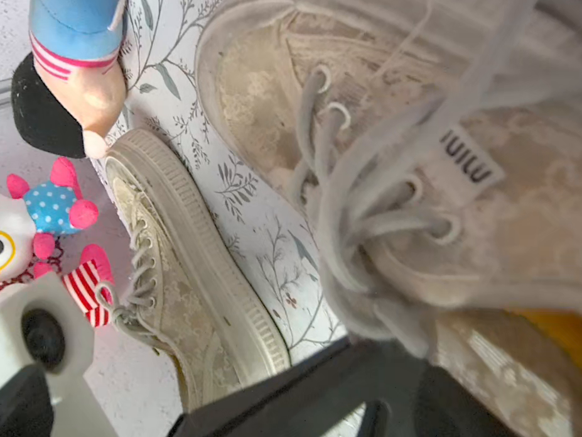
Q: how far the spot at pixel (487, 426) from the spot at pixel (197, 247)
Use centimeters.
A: 29.6 cm
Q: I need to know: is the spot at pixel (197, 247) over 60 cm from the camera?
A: nope
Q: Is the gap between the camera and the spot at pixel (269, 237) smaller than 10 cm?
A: nope
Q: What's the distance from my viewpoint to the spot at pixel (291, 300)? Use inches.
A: 13.0 in
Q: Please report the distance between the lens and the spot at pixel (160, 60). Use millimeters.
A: 323 mm
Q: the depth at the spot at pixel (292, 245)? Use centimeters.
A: 29.5 cm
